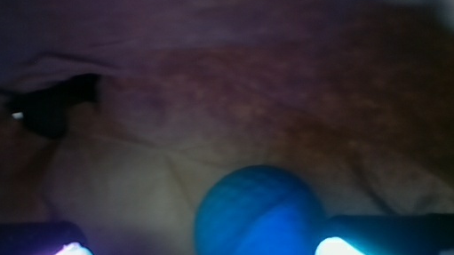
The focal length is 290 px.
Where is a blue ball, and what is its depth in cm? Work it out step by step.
Position in the image: (258, 235)
Edge pixels: (194, 220), (313, 251)
Apparent span = sqrt((313 - 194)^2 + (251 - 220)^2) = 123 px
True span: about 3.3 cm
Depth = focal length * true span / apparent span = 290 * 3.3 / 123 = 7.8 cm
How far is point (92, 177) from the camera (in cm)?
11.2
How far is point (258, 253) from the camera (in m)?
0.07
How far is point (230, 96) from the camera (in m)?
0.10
